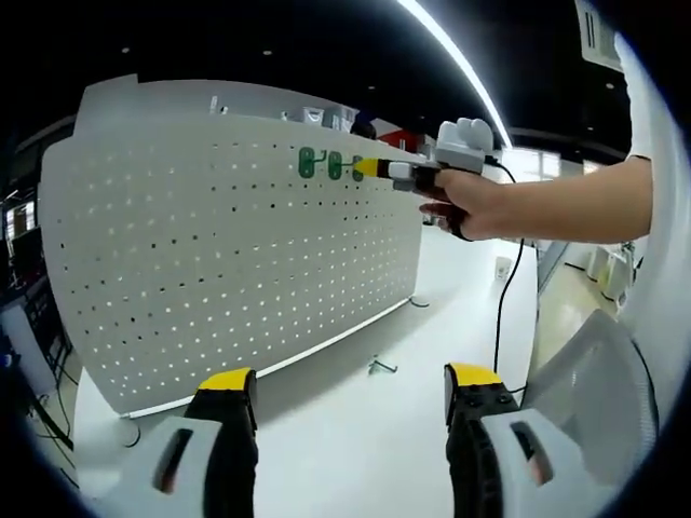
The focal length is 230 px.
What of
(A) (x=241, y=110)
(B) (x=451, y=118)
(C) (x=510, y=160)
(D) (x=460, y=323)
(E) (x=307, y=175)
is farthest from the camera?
(C) (x=510, y=160)

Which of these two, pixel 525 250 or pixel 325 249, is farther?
pixel 525 250

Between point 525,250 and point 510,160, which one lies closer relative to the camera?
point 525,250

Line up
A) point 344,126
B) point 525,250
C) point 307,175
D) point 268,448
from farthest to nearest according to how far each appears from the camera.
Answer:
point 344,126 → point 525,250 → point 307,175 → point 268,448

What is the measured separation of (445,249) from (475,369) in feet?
3.906

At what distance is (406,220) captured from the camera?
0.502m

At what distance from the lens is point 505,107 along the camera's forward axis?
2.547 metres

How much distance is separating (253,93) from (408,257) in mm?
3006

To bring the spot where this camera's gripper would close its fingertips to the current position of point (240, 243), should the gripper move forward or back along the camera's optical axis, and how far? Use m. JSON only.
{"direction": "forward", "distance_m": 0.132}

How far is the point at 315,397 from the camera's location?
11.44 inches

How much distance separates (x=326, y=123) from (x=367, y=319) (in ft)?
9.135

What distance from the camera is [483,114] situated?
10.226 feet

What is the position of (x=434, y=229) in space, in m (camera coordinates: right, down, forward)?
(0.738, -0.300, 1.859)

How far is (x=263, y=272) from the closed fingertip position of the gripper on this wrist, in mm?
203

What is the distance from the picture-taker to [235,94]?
6.481 ft

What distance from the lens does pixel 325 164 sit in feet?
1.029

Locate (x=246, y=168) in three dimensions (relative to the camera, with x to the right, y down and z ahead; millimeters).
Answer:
(-122, -113, 236)

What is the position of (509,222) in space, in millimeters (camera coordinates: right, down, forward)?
(178, -46, 206)

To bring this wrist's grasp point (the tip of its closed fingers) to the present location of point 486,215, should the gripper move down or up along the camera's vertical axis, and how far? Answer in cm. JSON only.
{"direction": "up", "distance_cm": 10.6}

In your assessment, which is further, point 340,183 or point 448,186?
point 340,183

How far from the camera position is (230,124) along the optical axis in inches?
7.97

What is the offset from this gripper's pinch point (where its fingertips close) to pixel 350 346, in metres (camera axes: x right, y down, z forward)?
(0.005, 0.106, 0.288)

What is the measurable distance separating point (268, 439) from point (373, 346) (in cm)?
25.9

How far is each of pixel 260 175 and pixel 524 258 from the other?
1.450m

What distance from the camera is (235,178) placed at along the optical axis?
23.0cm

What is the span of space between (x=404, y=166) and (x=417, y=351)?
1.060ft

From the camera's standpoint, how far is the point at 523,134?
3208mm
